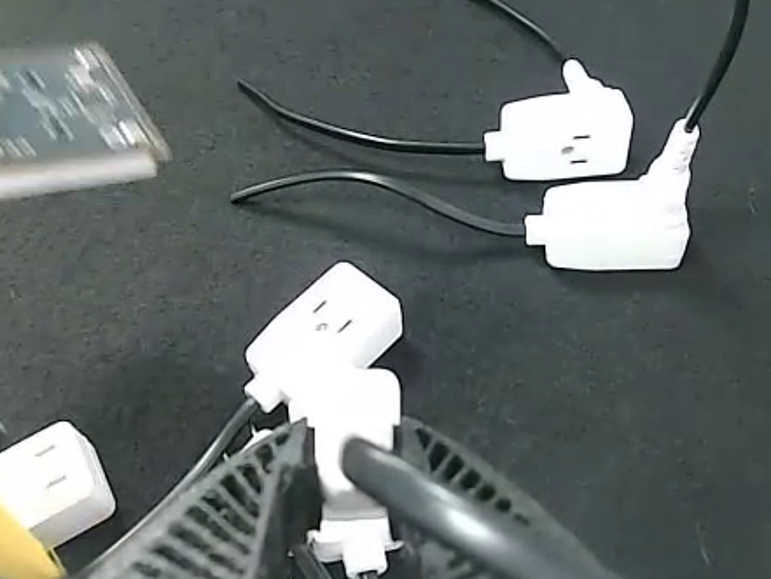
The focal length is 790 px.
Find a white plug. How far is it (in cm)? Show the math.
Position in the image: (574, 133)
Edge pixels: (500, 119), (632, 119)
Size in pixels = 632 − 500 = 132 px
Actual size ≈ 4.9 cm
Distance from the camera = focal length × actual size ÷ size in pixels = 790 × 4.9 ÷ 132 = 29.3 cm
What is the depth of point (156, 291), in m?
0.29
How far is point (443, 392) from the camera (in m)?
0.26
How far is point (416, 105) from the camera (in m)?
0.33
